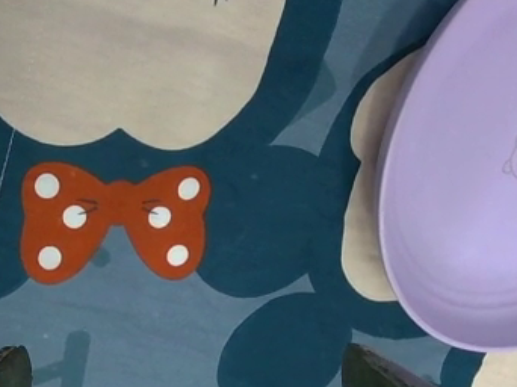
In the left-right direction, how far is the plate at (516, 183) from the fingers?
For the plate: 6.1 in right.
Is the plate still farther away than 3 in along the line the tool tip is pointing? (Y/N)
Y.
